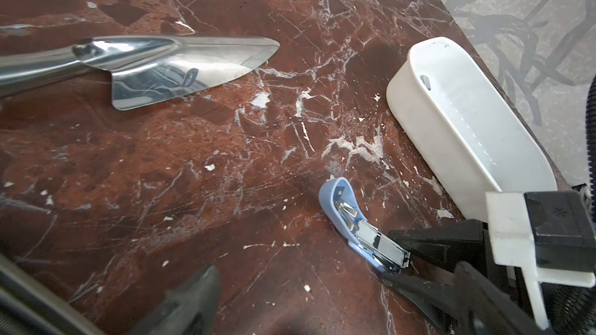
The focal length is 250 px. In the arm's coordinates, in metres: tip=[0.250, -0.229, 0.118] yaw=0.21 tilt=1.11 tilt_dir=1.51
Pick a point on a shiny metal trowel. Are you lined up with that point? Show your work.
Shiny metal trowel: at (162, 68)
Where the gripper would land if it went straight down: (257, 295)
Error right in the image ≈ -0.100 m
Error up in the image ≈ 0.137 m
Image right, in the arm's axes = (cos(yaw), sin(yaw)) = (cos(0.21), sin(0.21)) = (0.978, 0.208)
Image up, in the arm's axes = (-sin(yaw), cos(yaw)) = (-0.208, 0.978)
Move = error right · image right + error up · image up = -0.100 · (0.978, 0.208) + 0.137 · (-0.208, 0.978) = (-0.126, 0.113) m
New position = tip + move = (0.250, -0.229) + (-0.126, 0.113) = (0.124, -0.116) m
Length of the move = √((-0.126)² + 0.113²) = 0.169 m
Lined up (within 0.02 m)? 0.169 ≥ 0.02, so no
